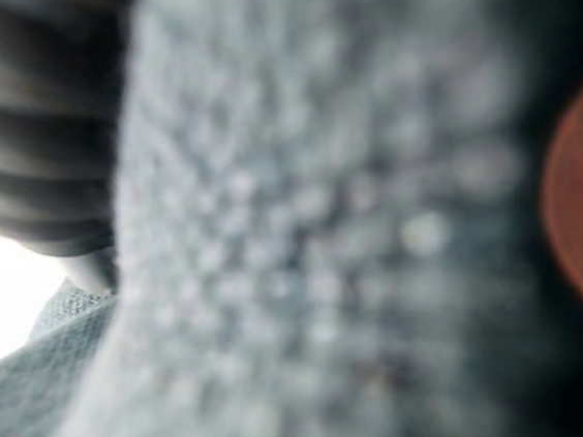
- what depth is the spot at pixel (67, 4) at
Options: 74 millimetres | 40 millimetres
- 40 millimetres
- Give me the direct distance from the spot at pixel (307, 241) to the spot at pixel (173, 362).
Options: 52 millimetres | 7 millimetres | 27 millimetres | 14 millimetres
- 27 millimetres
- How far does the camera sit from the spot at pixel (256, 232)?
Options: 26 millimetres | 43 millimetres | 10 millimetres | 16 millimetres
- 43 millimetres
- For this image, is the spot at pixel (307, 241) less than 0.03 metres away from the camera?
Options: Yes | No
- No
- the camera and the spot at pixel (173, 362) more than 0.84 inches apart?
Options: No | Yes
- Yes
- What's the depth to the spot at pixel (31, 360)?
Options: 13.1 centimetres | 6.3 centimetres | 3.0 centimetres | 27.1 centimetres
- 6.3 centimetres
